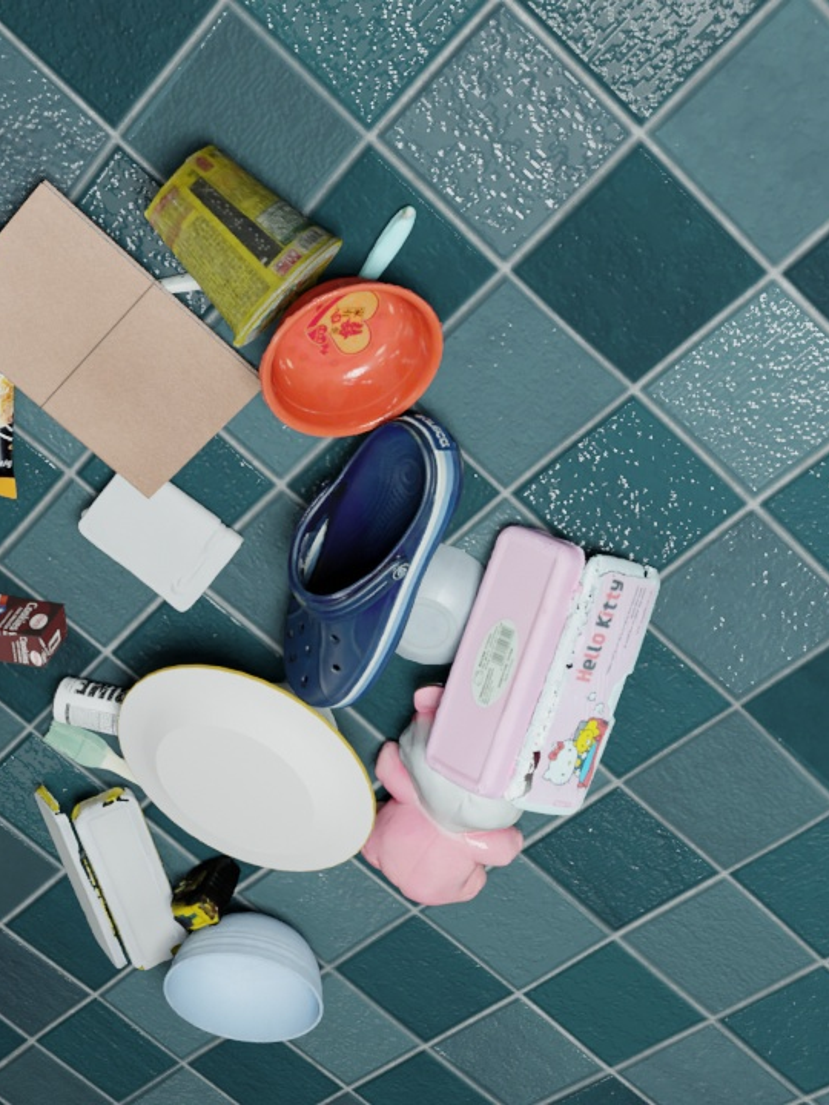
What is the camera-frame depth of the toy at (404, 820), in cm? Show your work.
Opposite edges: (426, 686), (443, 905)
True size parallel to the image plane ≈ 18.1 cm
Size in pixels = √((443 − 426)² + (905 − 686)²) = 220 px
Focal length ≈ 1410 px
Depth = focal length × true size ÷ size in pixels = 1410 × 18.1 ÷ 220 = 116.0 cm
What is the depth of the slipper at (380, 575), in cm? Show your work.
Opposite edges: (417, 412), (301, 699)
True size parallel to the image plane ≈ 22.9 cm
Size in pixels = √((417 − 301)² + (699 − 412)²) = 310 px
Depth = focal length × true size ÷ size in pixels = 1410 × 22.9 ÷ 310 = 104.2 cm
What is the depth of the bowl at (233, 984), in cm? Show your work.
Opposite edges: (162, 984), (322, 984)
True size parallel to the image plane ≈ 15.0 cm
Size in pixels = 322 − 162 = 160 px
Depth = focal length × true size ÷ size in pixels = 1410 × 15.0 ÷ 160 = 132.2 cm
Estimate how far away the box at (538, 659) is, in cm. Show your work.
Opposite edges: (576, 544), (476, 827)
True size parallel to the image plane ≈ 22.6 cm
Size in pixels = √((576 − 476)² + (827 − 544)²) = 300 px
Depth = focal length × true size ÷ size in pixels = 1410 × 22.6 ÷ 300 = 106.2 cm
